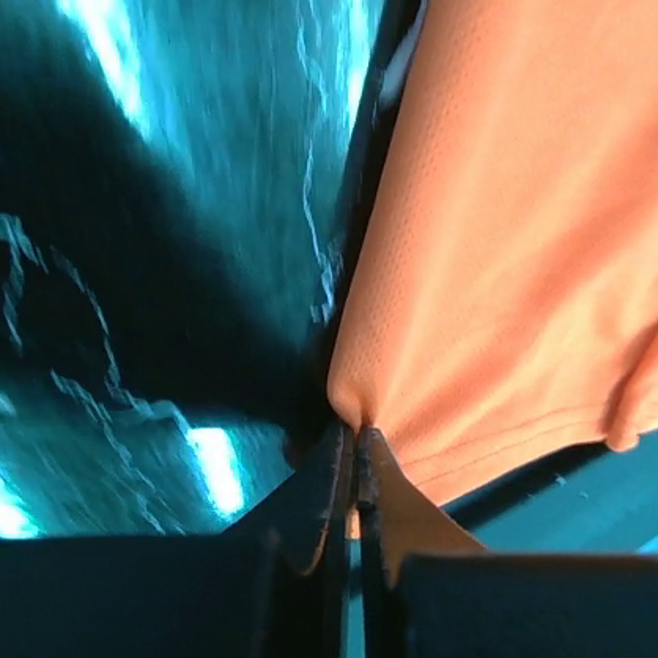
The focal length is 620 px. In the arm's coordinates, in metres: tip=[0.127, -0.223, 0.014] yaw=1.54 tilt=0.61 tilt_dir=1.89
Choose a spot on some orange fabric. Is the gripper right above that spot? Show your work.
Orange fabric: pixel (622, 184)
Going straight down, the gripper lands at: (344, 426)
Gap right in the image ≈ 0.083 m
Gap up in the image ≈ 0.047 m
Image right, in the arm's axes = (cos(yaw), sin(yaw)) = (cos(1.54), sin(1.54)) = (0.031, 1.000)
Image up, in the arm's axes = (-sin(yaw), cos(yaw)) = (-1.000, 0.031)
Move = gap right × image right + gap up × image up = 0.083 × (0.031, 1.000) + 0.047 × (-1.000, 0.031) = (-0.044, 0.084) m
Goal = tip + move = (0.127, -0.223) + (-0.044, 0.084) = (0.083, -0.139) m
Distance to move = √((-0.044)² + 0.084²) = 0.095 m
Lined up (within 0.02 m)? 0.095 ≥ 0.02, so no
